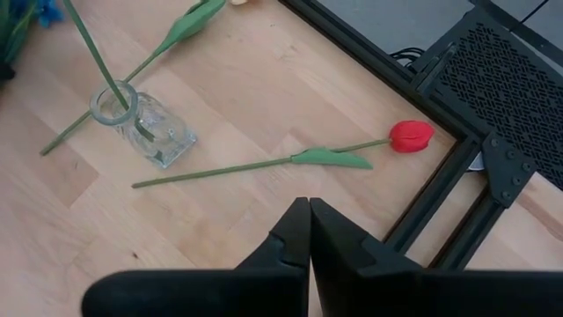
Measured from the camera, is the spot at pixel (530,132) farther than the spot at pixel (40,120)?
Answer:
Yes
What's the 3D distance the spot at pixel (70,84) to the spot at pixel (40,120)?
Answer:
About 5.4 cm
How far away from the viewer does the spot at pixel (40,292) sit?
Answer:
About 29.5 cm
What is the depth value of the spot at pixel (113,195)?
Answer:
About 31.5 cm
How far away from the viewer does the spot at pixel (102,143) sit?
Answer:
About 32.6 cm
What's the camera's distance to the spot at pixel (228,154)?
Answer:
About 32.8 cm
